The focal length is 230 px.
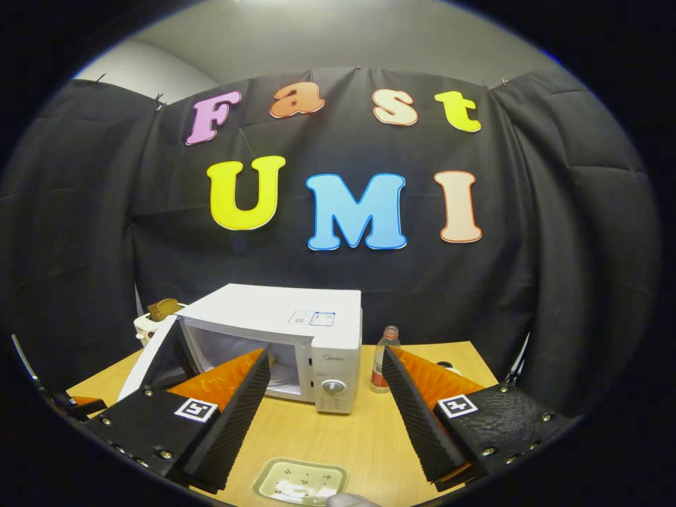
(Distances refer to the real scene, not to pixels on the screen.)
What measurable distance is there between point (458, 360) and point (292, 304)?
0.53 meters

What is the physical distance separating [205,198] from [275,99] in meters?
0.56

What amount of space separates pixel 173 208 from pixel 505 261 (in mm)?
1324

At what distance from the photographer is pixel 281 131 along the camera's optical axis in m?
0.73

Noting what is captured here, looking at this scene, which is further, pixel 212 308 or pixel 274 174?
pixel 274 174

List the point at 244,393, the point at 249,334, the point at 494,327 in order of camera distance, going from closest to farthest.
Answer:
the point at 244,393 → the point at 249,334 → the point at 494,327

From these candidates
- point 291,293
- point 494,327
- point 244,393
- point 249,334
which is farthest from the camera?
point 494,327

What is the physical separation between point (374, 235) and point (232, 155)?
64.8 cm

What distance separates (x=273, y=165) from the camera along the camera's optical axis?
2.442 feet

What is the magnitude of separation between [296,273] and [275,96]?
33.38 inches

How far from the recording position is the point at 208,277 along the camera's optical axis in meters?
0.79

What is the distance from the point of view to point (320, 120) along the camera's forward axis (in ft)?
2.37

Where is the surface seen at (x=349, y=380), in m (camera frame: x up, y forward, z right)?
(-0.250, 0.334, 0.024)

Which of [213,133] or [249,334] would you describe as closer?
[249,334]

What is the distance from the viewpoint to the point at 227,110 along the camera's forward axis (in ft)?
2.33

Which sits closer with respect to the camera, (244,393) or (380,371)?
(244,393)

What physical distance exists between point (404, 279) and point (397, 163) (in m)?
0.46

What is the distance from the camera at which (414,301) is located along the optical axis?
742 millimetres

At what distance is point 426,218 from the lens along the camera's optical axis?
72.4cm

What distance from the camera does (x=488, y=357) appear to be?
0.68 meters

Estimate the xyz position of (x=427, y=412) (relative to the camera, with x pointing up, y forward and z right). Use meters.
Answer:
(-0.074, 0.065, 0.039)

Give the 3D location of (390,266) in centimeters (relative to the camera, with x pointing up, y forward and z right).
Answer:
(-4.9, 74.9, 17.9)

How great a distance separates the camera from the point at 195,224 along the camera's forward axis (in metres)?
0.75
